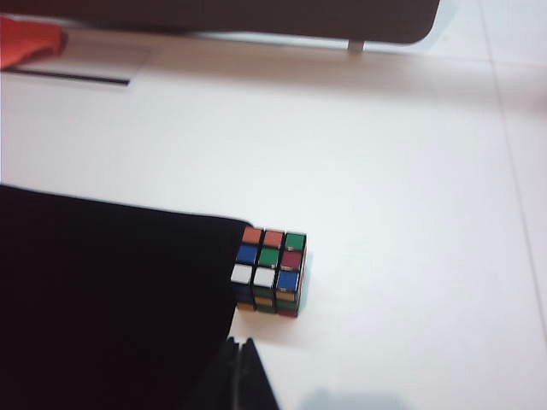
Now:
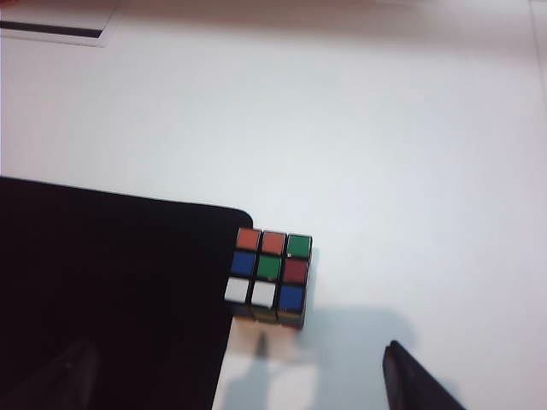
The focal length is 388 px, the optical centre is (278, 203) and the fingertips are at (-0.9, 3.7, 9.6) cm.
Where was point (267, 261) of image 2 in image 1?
[268, 251]
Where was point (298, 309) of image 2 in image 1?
[294, 290]
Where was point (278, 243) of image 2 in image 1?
[277, 238]
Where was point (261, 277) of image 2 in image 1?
[262, 264]
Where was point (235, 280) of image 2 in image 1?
[240, 266]
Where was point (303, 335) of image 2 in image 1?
[298, 322]
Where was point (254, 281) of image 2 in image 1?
[256, 267]
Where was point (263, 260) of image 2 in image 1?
[264, 251]
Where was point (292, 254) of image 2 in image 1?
[289, 247]
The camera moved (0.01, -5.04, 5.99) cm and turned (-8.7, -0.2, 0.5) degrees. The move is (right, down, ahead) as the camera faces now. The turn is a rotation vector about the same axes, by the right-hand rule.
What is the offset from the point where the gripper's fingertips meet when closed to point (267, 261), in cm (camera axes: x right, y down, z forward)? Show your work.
In image 1: (268, 251)
Lens distortion: small
With the camera's turn undone = (268, 251) rotated by (8.7, 0.2, -0.5) degrees = (270, 192)
Parallax in y = 192 - 261 = -69 px
Pixels from centre = 192 - 203 = -11 px
Depth = (focal length * move down - pixels from centre * move ahead) / parallax = (388 * (-5.04) - (-11) * 5.99) / (-69) = (-1955.52 - (-65.89)) / (-69) = -1889.63 / (-69) = 27.4 cm
Right of the camera = (x - centre x) * depth / focal length = (267 - 278) * 27.4 / 388 = -0.8 cm
Down from the camera = (y - centre y) * depth / focal length = (261 - 203) * 27.4 / 388 = 4.1 cm
From the fingertips = (right, down, depth) - fingertips = (-0.8, 4.1, 27.4) - (-0.9, 3.7, 9.6) = (0.1, 0.4, 17.8) cm
Would the fingertips close on that exact spot? no
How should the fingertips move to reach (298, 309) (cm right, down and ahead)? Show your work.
In image 1: (294, 290)
Lens distortion: small
With the camera's turn undone = (294, 290) rotated by (8.7, 0.2, -0.5) degrees = (295, 230)
Parallax in y = 230 - 309 = -79 px
Pixels from centre = 230 - 203 = 27 px
Depth = (focal length * move down - pixels from centre * move ahead) / parallax = (388 * (-5.04) - 27 * 5.99) / (-79) = (-1955.52 - 161.73) / (-79) = -2117.25 / (-79) = 26.8 cm
Right of the camera = (x - centre x) * depth / focal length = (298 - 278) * 26.8 / 388 = 1.4 cm
Down from the camera = (y - centre y) * depth / focal length = (309 - 203) * 26.8 / 388 = 7.3 cm
From the fingertips = (right, down, depth) - fingertips = (1.4, 7.3, 26.8) - (-0.9, 3.7, 9.6) = (2.3, 3.6, 17.2) cm
Would the fingertips close on that exact spot? no
